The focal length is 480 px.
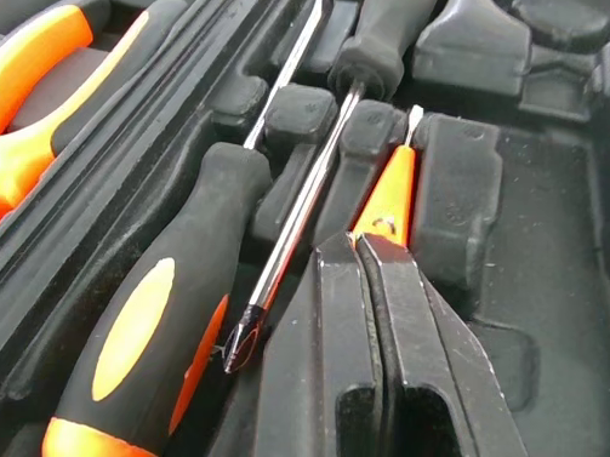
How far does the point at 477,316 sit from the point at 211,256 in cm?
6.3

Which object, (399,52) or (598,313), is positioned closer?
(598,313)

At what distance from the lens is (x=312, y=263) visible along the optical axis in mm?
113

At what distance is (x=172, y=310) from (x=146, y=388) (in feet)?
0.050

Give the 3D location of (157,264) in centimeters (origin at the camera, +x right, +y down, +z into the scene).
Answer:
(-3.1, 0.8, 10.1)

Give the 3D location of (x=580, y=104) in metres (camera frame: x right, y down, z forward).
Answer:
(0.083, -0.038, 0.142)

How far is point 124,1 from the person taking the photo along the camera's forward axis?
0.176 meters

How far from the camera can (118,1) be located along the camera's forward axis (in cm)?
17.7

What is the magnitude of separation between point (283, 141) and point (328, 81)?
33 mm

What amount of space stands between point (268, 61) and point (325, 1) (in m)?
0.037

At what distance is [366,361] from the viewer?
6.5 cm

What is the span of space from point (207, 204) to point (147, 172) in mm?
19

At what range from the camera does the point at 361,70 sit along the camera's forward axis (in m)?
0.143

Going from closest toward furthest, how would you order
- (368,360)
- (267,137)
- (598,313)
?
1. (368,360)
2. (598,313)
3. (267,137)

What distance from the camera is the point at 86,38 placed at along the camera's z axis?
6.63 inches

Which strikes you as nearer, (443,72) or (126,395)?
(126,395)

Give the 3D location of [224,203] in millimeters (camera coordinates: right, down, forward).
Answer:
(-19, -6, 114)

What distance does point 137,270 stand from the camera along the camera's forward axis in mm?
102

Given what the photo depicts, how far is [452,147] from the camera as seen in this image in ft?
0.402

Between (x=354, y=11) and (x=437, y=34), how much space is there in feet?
0.135

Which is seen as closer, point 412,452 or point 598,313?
point 412,452

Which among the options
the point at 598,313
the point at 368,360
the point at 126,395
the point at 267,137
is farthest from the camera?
the point at 267,137

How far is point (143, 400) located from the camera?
0.088 meters
